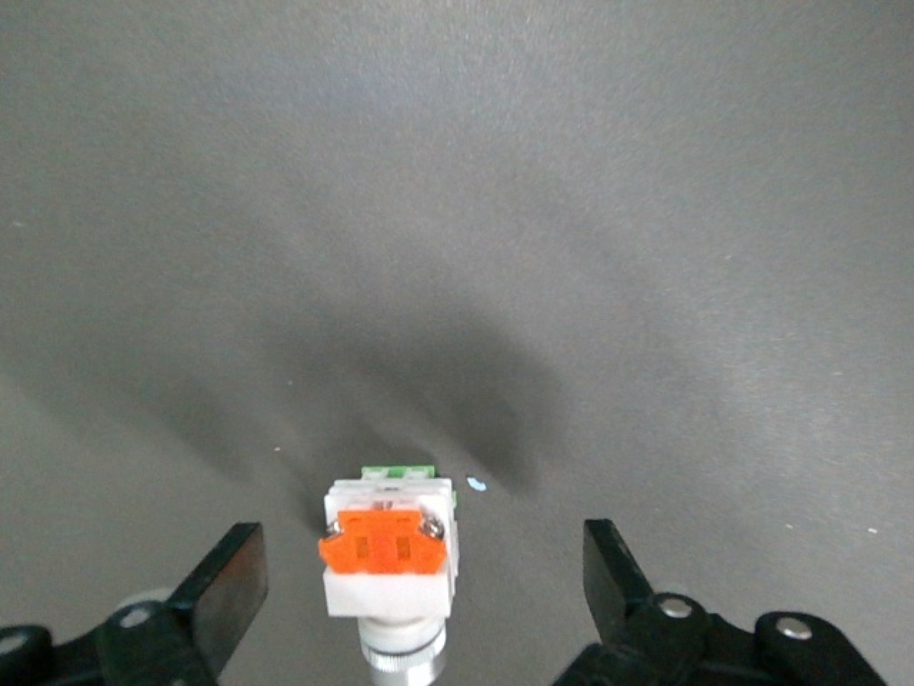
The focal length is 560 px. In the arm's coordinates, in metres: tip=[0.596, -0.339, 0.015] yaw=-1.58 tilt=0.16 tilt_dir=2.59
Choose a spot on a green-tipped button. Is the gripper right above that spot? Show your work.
Green-tipped button: at (389, 550)
Going straight down, the gripper lands at: (426, 558)
Error right in the image ≈ -0.009 m
Error up in the image ≈ 0.009 m
Image right, in the arm's axes = (cos(yaw), sin(yaw)) = (cos(-1.58), sin(-1.58)) = (-0.009, -1.000)
Image up, in the arm's axes = (-sin(yaw), cos(yaw)) = (1.000, -0.009)
Move = error right × image right + error up × image up = -0.009 × (-0.009, -1.000) + 0.009 × (1.000, -0.009) = (0.009, 0.009) m
Goal = tip + move = (0.596, -0.339) + (0.009, 0.009) = (0.605, -0.330) m
Length of the move = √(0.009² + 0.009²) = 0.013 m
Lined up (within 0.02 m)? 0.013 < 0.02, so yes
